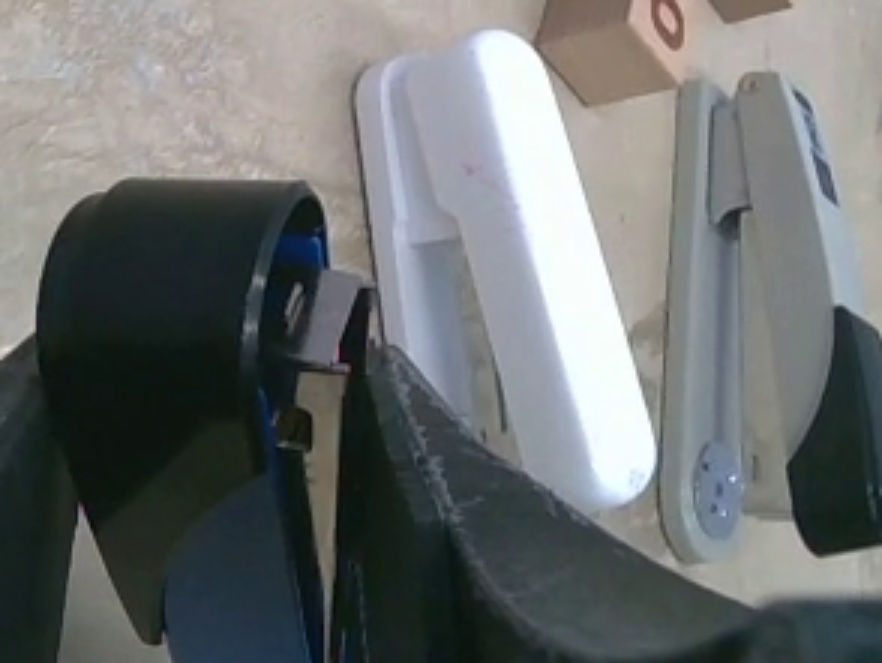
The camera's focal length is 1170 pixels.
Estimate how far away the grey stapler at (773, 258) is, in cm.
36.1
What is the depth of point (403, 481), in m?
0.10
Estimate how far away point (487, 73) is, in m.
0.25
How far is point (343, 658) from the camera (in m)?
0.15
